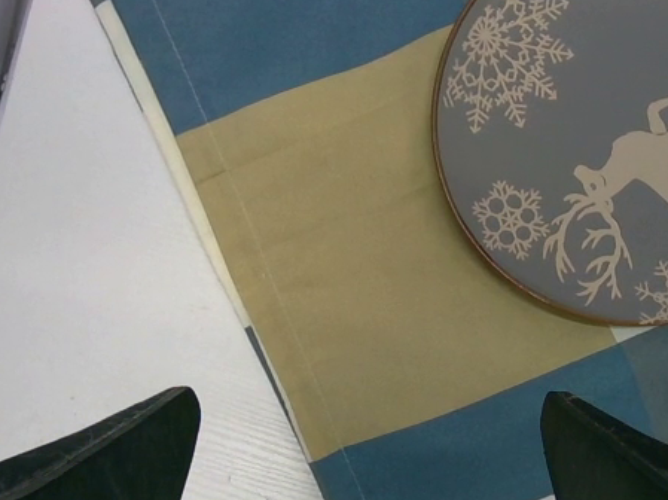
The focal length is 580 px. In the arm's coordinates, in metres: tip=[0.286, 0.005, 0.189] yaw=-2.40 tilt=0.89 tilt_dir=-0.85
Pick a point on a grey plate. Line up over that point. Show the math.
Grey plate: at (637, 121)
Where the gripper would land: (372, 368)
Offset right in the picture ≈ 0.143 m
Offset up in the picture ≈ 0.136 m
Picture right, in the arm's axes = (cos(yaw), sin(yaw)) = (cos(-2.40), sin(-2.40)) = (-0.737, -0.675)
Picture up, in the arm's axes = (-sin(yaw), cos(yaw)) = (0.675, -0.737)
Move = offset right × picture right + offset up × picture up = 0.143 × (-0.737, -0.675) + 0.136 × (0.675, -0.737) = (-0.014, -0.197) m
Target = tip + move = (0.286, 0.005) + (-0.014, -0.197) = (0.272, -0.192) m
Length of the move = √((-0.014)² + (-0.197)²) = 0.197 m
Lined up before the move (within 0.02 m)? 0.197 ≥ 0.02, so no
